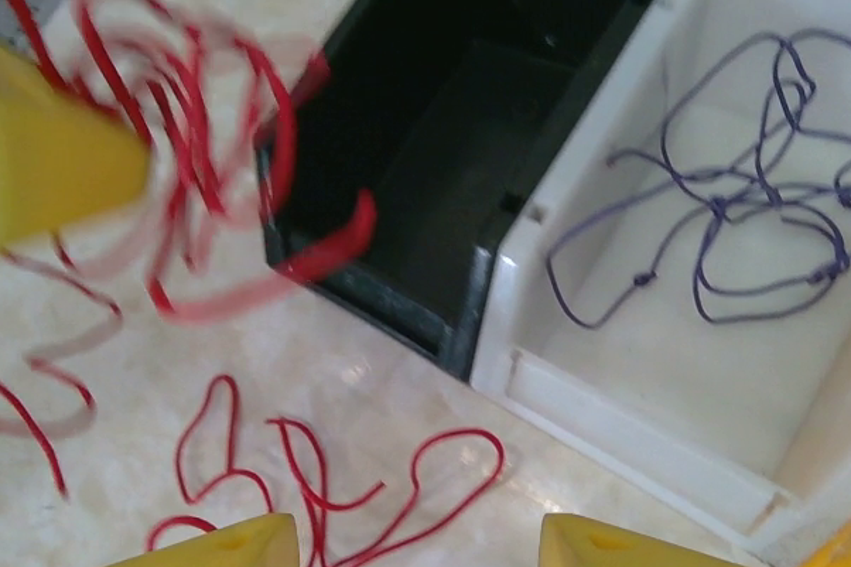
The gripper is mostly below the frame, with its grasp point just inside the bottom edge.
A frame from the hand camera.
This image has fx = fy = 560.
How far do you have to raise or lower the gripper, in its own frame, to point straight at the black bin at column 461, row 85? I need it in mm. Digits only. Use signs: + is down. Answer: -62
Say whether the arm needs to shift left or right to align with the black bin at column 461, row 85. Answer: right
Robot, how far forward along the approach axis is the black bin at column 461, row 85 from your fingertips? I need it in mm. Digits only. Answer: 261
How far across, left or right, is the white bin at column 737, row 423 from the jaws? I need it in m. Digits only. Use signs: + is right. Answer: +0.123
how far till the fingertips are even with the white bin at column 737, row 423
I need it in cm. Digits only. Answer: 10.6
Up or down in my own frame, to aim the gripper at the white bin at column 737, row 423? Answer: down
